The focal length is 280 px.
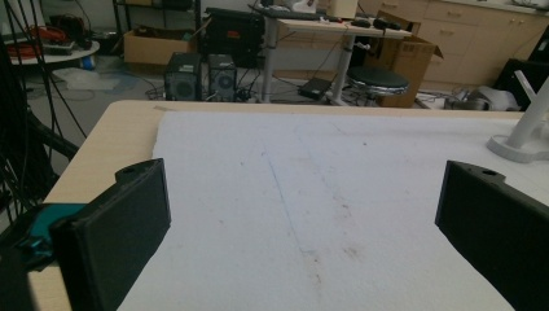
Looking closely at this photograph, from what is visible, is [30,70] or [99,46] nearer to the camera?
[30,70]

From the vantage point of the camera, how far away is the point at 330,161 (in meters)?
0.349

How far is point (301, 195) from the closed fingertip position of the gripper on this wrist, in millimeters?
180

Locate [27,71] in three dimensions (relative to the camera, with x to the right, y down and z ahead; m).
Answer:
(-1.822, -0.617, 2.059)

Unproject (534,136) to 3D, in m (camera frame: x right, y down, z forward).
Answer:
(0.425, -0.031, 0.457)

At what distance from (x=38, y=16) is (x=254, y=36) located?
1723mm

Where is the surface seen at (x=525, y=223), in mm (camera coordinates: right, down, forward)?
(58, 16, 65)

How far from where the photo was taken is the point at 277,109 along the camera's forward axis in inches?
18.96

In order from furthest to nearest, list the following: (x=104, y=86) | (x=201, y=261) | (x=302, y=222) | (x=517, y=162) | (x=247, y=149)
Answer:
(x=104, y=86)
(x=517, y=162)
(x=247, y=149)
(x=302, y=222)
(x=201, y=261)

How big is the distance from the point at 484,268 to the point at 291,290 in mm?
148

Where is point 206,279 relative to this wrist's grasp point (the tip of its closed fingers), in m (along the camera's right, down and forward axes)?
(-0.058, 0.081, 0.087)

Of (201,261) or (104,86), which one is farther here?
(104,86)

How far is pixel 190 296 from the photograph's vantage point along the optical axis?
18.9cm

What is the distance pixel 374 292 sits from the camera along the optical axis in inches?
8.13

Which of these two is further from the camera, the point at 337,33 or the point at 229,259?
the point at 337,33

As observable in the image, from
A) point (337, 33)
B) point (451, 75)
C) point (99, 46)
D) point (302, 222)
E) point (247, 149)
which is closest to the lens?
point (302, 222)

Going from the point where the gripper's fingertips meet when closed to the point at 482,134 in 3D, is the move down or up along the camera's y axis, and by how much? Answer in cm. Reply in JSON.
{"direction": "up", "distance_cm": 4.4}

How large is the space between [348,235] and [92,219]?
22.8 centimetres

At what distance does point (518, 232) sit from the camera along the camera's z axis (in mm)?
66

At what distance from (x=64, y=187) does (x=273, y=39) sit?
1669 millimetres

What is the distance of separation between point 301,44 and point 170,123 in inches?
89.04

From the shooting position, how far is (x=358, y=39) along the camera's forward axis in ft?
7.880

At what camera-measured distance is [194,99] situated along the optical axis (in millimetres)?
1512

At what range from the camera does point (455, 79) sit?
8.798 ft

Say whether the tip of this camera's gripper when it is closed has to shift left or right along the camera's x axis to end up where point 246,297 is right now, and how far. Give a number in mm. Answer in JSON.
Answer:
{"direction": "left", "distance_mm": 29}

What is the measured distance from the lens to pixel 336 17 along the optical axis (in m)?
1.630

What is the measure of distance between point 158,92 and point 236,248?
81.98 inches
